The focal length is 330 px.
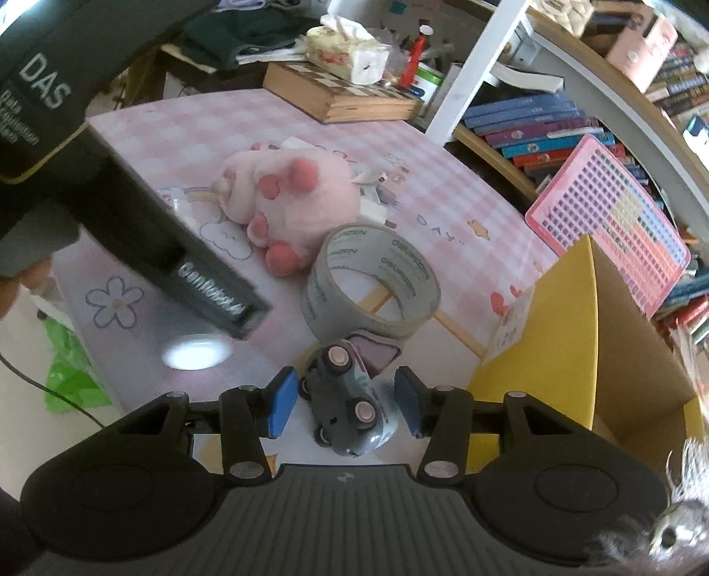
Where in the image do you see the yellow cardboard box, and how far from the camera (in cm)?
(554, 328), 16.3 cm

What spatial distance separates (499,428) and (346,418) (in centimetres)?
8.0

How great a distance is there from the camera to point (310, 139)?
36.8cm

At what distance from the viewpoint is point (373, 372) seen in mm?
169

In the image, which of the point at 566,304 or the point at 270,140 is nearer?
the point at 566,304

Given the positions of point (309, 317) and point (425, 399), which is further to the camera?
point (309, 317)

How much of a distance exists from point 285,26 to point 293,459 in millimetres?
643

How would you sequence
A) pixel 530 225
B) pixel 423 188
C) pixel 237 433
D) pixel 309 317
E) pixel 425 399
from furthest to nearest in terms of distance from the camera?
pixel 530 225 → pixel 423 188 → pixel 309 317 → pixel 425 399 → pixel 237 433

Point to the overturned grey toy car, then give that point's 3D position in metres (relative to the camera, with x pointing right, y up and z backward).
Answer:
(348,408), at (0.003, -0.052, -0.146)

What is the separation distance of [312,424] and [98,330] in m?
0.135

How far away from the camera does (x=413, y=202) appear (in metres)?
0.361

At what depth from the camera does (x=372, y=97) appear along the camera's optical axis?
1.429ft

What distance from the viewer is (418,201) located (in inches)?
14.47

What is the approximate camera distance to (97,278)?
0.168 m

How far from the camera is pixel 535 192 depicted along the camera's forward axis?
0.503 m

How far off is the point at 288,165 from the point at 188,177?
12.2 cm

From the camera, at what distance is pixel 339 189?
0.642 ft

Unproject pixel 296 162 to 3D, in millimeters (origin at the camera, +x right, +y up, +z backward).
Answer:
(-27, 78, -183)

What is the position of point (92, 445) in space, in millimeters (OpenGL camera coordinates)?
(-55, -33, -52)
